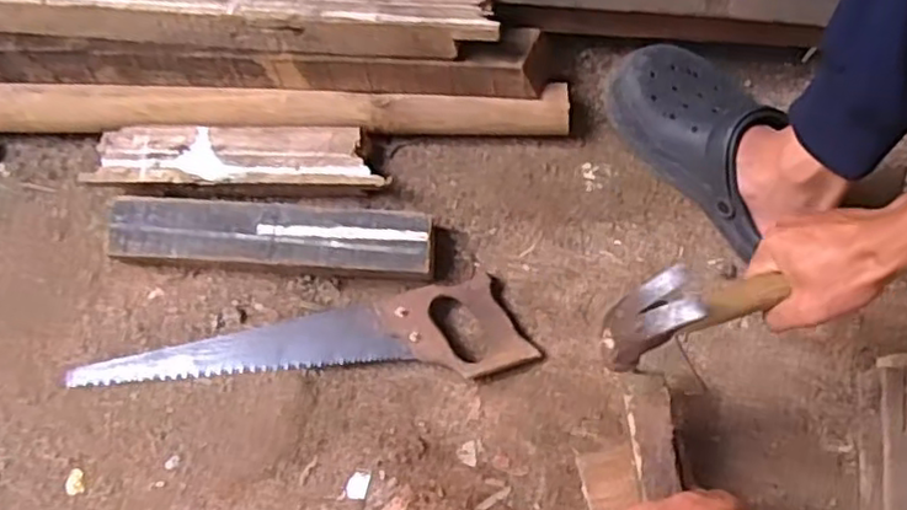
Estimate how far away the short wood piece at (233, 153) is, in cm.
76.9
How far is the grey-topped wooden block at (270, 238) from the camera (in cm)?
75.1
